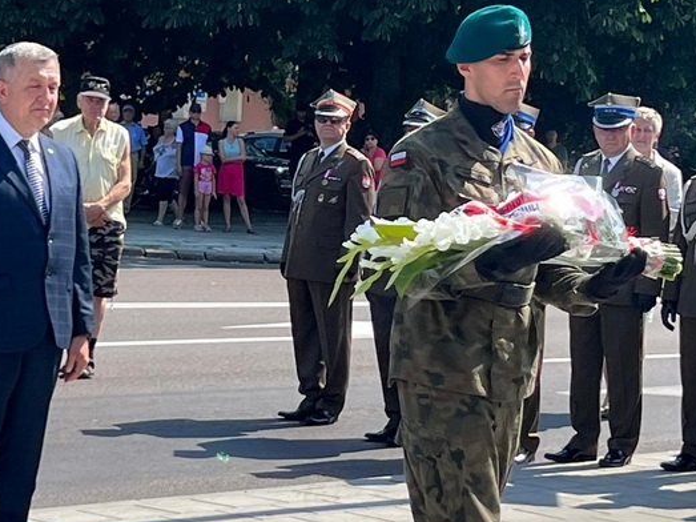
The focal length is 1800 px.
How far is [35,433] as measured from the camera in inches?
283

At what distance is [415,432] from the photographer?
5353 millimetres

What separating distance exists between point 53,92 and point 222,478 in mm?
3553

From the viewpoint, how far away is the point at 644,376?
16060mm

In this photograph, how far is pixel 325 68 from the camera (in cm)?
3520

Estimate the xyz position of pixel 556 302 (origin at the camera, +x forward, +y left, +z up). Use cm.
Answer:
(553, -64, -13)

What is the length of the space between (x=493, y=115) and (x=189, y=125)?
2582cm

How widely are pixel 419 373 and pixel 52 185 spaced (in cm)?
240

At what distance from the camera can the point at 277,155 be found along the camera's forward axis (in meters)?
37.5

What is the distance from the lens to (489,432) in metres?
5.31

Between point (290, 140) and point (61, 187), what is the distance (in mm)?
28560

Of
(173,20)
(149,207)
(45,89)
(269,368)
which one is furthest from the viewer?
(149,207)

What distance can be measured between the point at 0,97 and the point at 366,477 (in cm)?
395

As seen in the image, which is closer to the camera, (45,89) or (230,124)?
(45,89)

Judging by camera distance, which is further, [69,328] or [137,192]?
[137,192]

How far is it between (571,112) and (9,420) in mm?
30878

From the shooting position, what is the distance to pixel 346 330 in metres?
12.2

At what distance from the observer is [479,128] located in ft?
17.9

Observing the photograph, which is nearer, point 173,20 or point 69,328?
point 69,328

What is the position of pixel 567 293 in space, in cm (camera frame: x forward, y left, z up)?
(545, -67, -10)

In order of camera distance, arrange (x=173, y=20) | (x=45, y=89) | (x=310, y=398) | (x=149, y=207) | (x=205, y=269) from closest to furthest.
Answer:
1. (x=45, y=89)
2. (x=310, y=398)
3. (x=205, y=269)
4. (x=173, y=20)
5. (x=149, y=207)

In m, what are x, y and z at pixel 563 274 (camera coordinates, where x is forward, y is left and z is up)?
(5.43, -0.65, -0.04)

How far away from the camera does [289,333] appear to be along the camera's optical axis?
17.6 m
